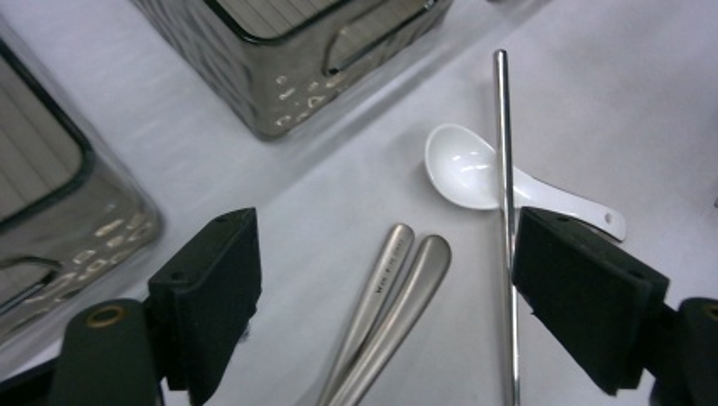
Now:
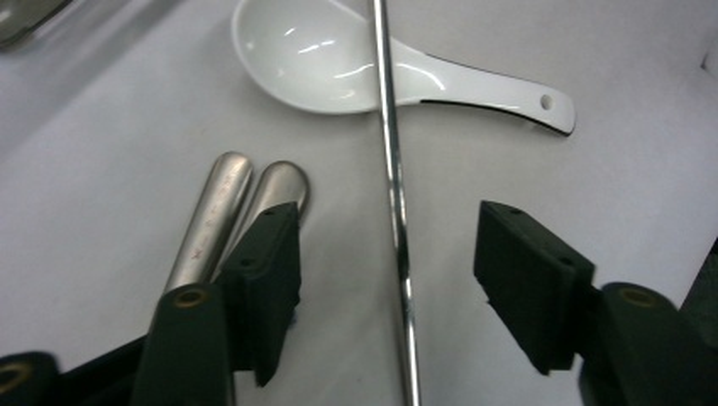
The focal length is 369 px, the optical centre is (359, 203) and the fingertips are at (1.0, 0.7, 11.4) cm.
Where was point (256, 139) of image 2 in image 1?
[417, 217]
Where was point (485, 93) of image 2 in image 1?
[567, 207]
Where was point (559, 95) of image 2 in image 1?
[617, 214]
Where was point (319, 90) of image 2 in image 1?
[464, 192]
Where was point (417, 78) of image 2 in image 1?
[526, 192]
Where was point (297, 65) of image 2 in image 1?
[453, 174]
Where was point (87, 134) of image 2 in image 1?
[311, 199]
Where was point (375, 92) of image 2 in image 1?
[498, 196]
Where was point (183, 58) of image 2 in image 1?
[373, 157]
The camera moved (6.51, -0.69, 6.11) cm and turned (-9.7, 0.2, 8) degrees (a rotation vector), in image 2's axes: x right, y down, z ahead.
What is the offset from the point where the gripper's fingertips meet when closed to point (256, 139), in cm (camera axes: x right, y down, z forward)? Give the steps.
Same point in image 1: (417, 217)
Lens distortion: small
Without the rotation = (417, 217) rotated by (9.7, -0.2, -8) degrees = (413, 146)
Disparity in x = 413 - 256 = 157 px
Pixels from centre = 413 - 359 = 54 px
Depth = (focal length * move right - pixels from centre * move ahead) / disparity = (369 * 6.51 - 54 * 6.11) / 157 = (2402.19 - 329.94) / 157 = 2072.25 / 157 = 13.2 cm
Right of the camera = (x - centre x) * depth / focal length = (256 - 359) * 13.2 / 369 = -3.7 cm
Down from the camera = (y - centre y) * depth / focal length = (139 - 203) * 13.2 / 369 = -2.3 cm
From the fingertips = (right, down, depth) - fingertips = (-3.7, -2.3, 13.2) - (1.0, 0.7, 11.4) = (-4.7, -3.0, 1.8) cm
Between the fingers? no
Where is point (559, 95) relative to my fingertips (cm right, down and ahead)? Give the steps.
Same point in image 1: (617, 214)
Lens distortion: small
Without the rotation = (617, 214) rotated by (9.7, -0.2, -8) degrees = (614, 115)
Disparity in x = 614 - 559 = 55 px
Pixels from centre = 614 - 359 = 255 px
Depth = (focal length * move right - pixels from centre * move ahead) / disparity = (369 * 6.51 - 255 * 6.11) / 55 = (2402.19 - 1558.05) / 55 = 844.14 / 55 = 15.3 cm
Right of the camera = (x - centre x) * depth / focal length = (559 - 359) * 15.3 / 369 = 8.3 cm
Down from the camera = (y - centre y) * depth / focal length = (95 - 203) * 15.3 / 369 = -4.5 cm
From the fingertips = (right, down, depth) - fingertips = (8.3, -4.5, 15.3) - (1.0, 0.7, 11.4) = (7.3, -5.2, 3.9) cm
Between the fingers? no
